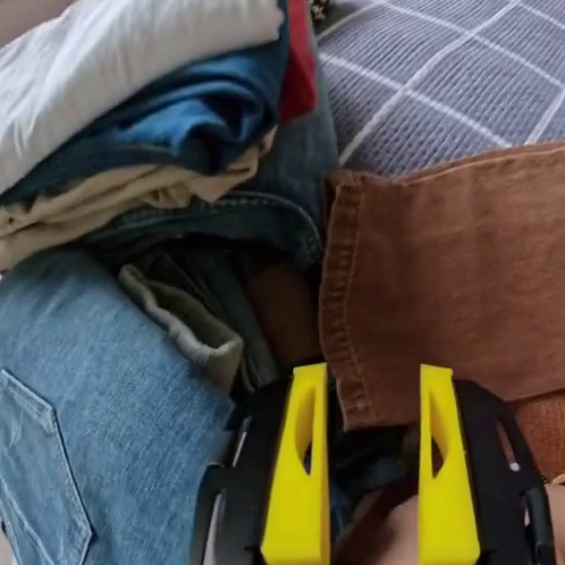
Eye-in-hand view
Input: Give the 3D distance separating point x=291, y=261 and point x=176, y=492. [inches]
Output: 11.7 in
Input: Give the 3D distance separating point x=170, y=328 and point x=314, y=217. [inches]
Output: 6.9 in
Input: Give the 3D distance separating point x=278, y=142 and point x=446, y=222. [inches]
Output: 9.8 in
Input: What is the depth value of point x=176, y=492? [inches]
Output: 7.5 in
Input: Point x=278, y=142 vs point x=179, y=398: is the first one nearer the camera? Answer yes or no.
Output: No
